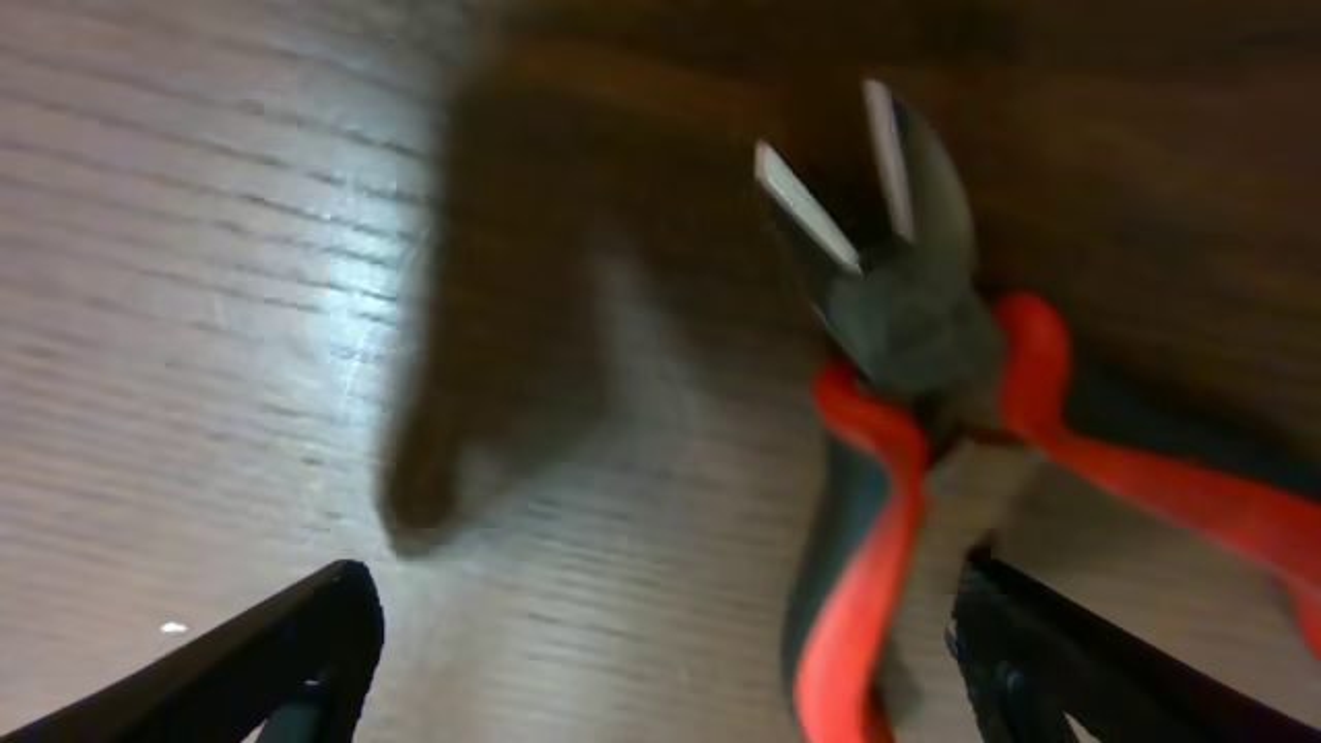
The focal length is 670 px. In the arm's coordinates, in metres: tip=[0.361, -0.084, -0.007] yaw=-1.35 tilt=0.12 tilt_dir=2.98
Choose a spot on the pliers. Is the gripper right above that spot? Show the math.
Pliers: at (905, 339)
Going straight down, the gripper lands at: (655, 578)
Gap right in the picture ≈ 0.024 m
Gap up in the picture ≈ 0.048 m
Picture right, in the arm's axes = (cos(yaw), sin(yaw)) = (cos(-1.35), sin(-1.35)) = (0.219, -0.976)
Picture up, in the arm's axes = (-sin(yaw), cos(yaw)) = (0.976, 0.219)
Move = gap right · picture right + gap up · picture up = 0.024 · (0.219, -0.976) + 0.048 · (0.976, 0.219) = (0.052, -0.013) m
Goal = tip + move = (0.361, -0.084) + (0.052, -0.013) = (0.413, -0.097) m
Distance to move = √(0.052² + (-0.013)²) = 0.054 m
Lined up (within 0.02 m)? 0.054 ≥ 0.02, so no
